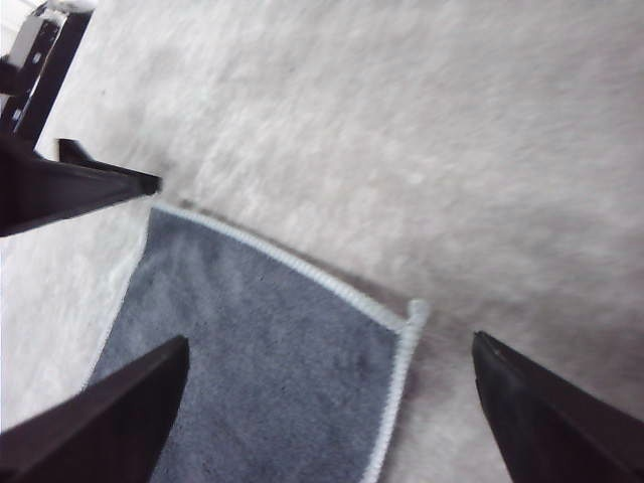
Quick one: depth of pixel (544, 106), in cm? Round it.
16cm.

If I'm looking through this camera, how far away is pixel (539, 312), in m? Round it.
About 0.14m.

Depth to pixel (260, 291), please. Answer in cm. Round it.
24cm.

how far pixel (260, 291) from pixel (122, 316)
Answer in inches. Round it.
Around 6in, point to point.

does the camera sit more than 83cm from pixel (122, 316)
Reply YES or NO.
NO.

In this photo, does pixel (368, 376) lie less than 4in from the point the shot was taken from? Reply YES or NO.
NO.

